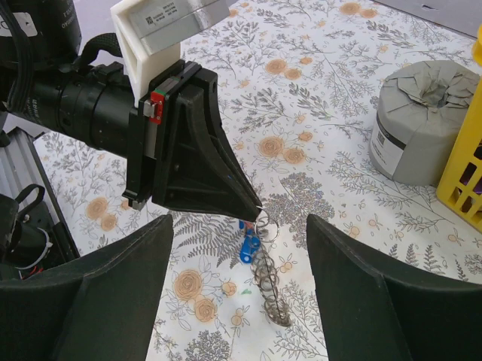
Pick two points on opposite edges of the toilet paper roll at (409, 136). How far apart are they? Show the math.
True size ~ 14.5 cm
Opposite edges: (393, 179), (439, 60)
Size in the image = sqrt((439 - 393)**2 + (179 - 60)**2) = 128 px
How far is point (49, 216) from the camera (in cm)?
50.0
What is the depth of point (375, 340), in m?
0.07
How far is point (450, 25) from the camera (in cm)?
50.9
